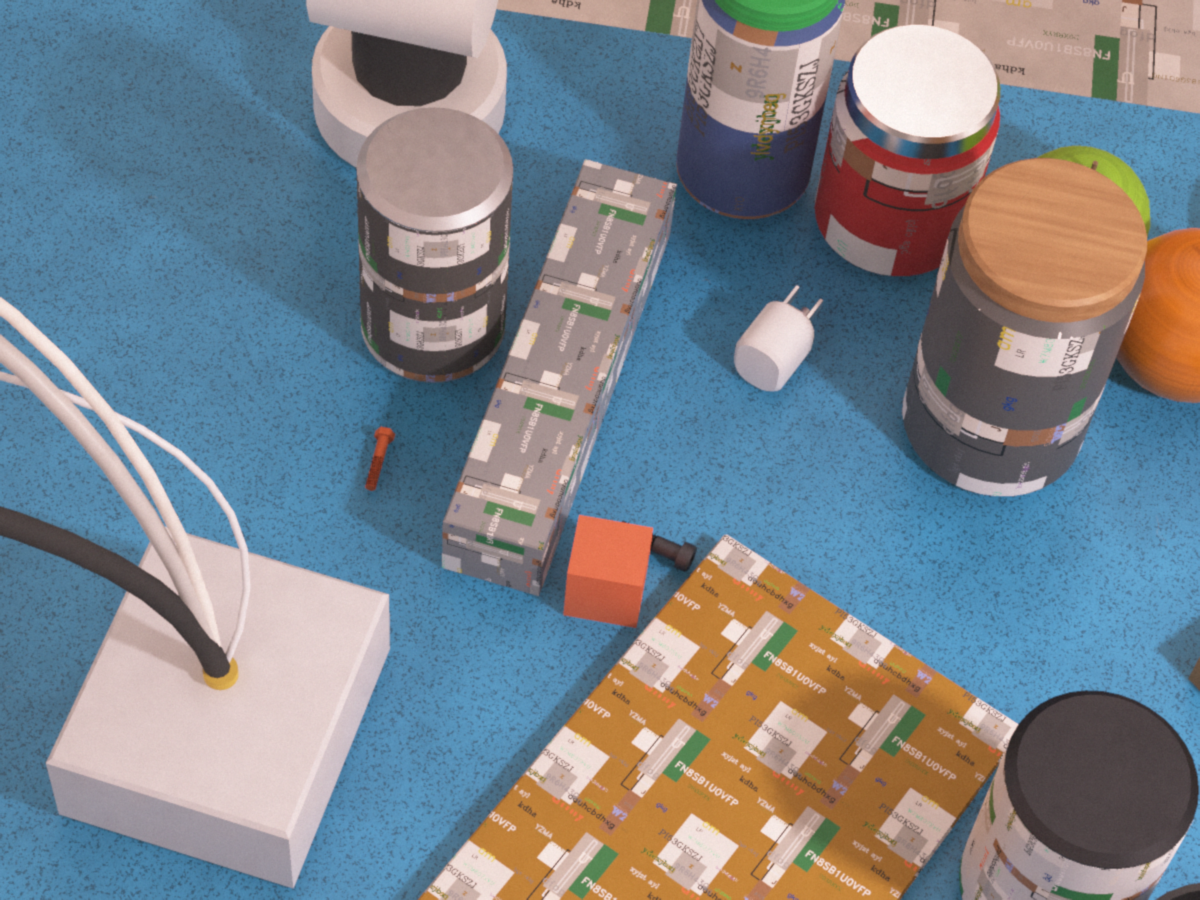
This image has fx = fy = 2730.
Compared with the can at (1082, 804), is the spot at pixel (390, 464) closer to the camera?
No
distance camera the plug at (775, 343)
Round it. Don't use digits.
One hundred twenty-two centimetres
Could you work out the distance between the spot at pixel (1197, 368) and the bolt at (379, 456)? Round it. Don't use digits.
Thirty-six centimetres
